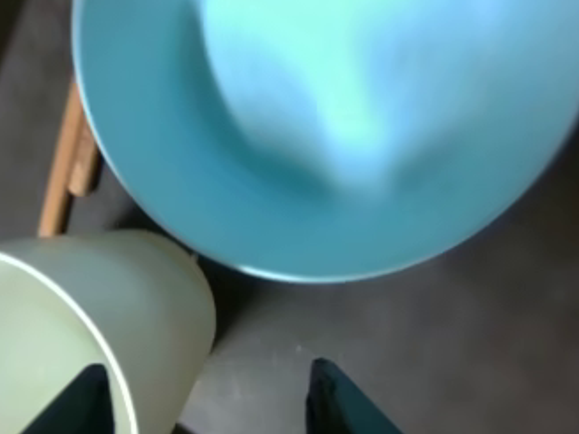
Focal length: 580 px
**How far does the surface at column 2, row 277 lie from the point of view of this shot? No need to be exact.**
0.15 m

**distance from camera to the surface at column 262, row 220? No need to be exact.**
0.16 m

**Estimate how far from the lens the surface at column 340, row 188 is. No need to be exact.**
0.18 m

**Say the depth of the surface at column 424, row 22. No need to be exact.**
0.17 m

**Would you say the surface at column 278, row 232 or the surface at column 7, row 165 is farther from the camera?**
the surface at column 7, row 165

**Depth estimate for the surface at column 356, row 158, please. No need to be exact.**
0.18 m

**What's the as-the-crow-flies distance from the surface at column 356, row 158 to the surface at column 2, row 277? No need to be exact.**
0.11 m

